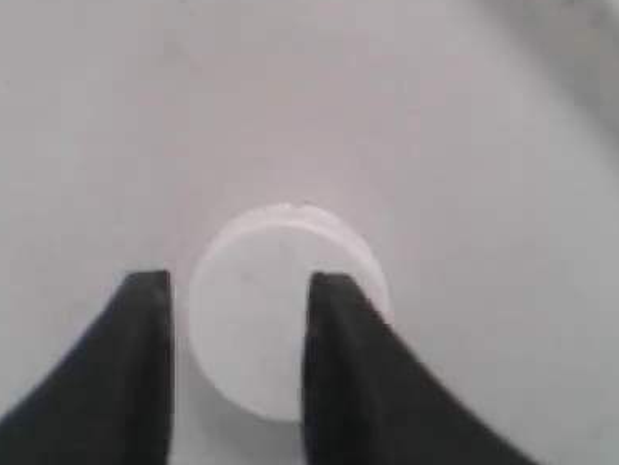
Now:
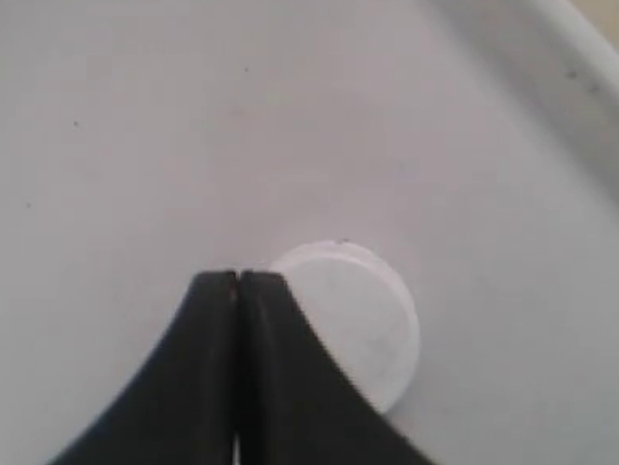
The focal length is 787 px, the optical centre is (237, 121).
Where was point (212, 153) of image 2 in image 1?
[144, 99]
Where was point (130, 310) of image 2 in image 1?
[49, 286]
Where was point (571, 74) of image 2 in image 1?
[575, 1]
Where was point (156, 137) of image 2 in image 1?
[75, 80]
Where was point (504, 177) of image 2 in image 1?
[492, 125]
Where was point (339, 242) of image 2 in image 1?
[296, 205]
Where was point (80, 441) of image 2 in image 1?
on the gripper
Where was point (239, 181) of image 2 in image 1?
[177, 133]
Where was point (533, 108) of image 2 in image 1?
[528, 42]
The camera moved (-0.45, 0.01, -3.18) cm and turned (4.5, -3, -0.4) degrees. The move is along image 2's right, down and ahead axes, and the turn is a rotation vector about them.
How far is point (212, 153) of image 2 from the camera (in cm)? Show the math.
Match in image 1: (144, 99)
Lens distortion: small
Corrected for the turn = (144, 99) rotated by (-4.5, 3, 0.4) degrees = (185, 160)
Parallax in x = 185 - 212 = -27 px
Pixels from centre = 185 - 237 = -52 px
Depth = (focal length * move right - pixels from centre * move ahead) / parallax = (787 * (-0.45) - (-52) * (-3.18)) / (-27) = (-354.15 - 165.36) / (-27) = -519.51 / (-27) = 19.2 cm
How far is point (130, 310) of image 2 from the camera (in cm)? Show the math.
Match in image 1: (49, 286)
Lens distortion: small
Corrected for the turn = (49, 286) rotated by (-4.5, 3, 0.4) degrees = (87, 348)
Parallax in x = 87 - 130 = -43 px
Pixels from centre = 87 - 237 = -150 px
Depth = (focal length * move right - pixels from centre * move ahead) / parallax = (787 * (-0.45) - (-150) * (-3.18)) / (-43) = (-354.15 - 477) / (-43) = -831.15 / (-43) = 19.3 cm
